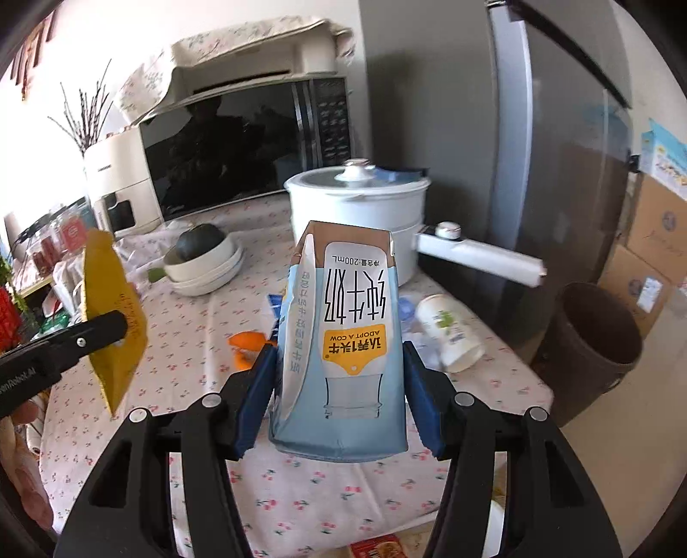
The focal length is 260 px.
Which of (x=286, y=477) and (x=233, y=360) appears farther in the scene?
(x=233, y=360)

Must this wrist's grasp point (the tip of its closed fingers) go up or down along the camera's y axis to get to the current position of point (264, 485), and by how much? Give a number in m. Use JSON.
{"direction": "down", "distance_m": 0.153}

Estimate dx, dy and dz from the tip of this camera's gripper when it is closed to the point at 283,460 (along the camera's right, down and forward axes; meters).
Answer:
(-0.054, 0.135, 0.083)

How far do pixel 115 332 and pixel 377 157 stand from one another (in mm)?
843

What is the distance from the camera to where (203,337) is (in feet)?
1.230

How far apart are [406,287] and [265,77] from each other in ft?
1.795

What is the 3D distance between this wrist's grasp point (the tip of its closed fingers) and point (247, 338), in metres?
0.220

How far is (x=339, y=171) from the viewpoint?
1.509ft

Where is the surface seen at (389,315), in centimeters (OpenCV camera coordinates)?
(2.3, 1.4, 11.4)

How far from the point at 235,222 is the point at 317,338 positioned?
0.538m

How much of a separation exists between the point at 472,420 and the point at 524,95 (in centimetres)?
43.4

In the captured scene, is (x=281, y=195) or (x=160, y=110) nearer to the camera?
(x=160, y=110)

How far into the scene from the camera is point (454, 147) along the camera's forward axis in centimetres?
44.4

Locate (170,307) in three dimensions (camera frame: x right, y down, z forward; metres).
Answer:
(-0.326, 0.045, 0.439)

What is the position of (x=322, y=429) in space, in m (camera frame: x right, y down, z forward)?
(-0.006, 0.053, 0.086)

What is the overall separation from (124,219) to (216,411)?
2.290 ft

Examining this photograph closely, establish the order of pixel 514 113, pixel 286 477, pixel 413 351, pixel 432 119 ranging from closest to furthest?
pixel 413 351
pixel 286 477
pixel 514 113
pixel 432 119

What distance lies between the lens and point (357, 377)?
0.324ft

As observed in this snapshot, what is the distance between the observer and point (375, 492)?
180 mm

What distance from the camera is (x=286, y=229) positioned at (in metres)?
0.620

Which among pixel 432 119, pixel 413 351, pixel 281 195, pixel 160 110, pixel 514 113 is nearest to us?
pixel 413 351

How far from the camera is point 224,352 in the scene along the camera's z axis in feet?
1.107

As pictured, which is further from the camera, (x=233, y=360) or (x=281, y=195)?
(x=281, y=195)

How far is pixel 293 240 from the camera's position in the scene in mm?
603

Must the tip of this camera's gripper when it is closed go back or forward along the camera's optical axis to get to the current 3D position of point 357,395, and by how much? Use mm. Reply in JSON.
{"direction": "back", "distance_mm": 35}

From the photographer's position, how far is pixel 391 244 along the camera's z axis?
14.4 centimetres

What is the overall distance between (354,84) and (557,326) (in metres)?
0.859
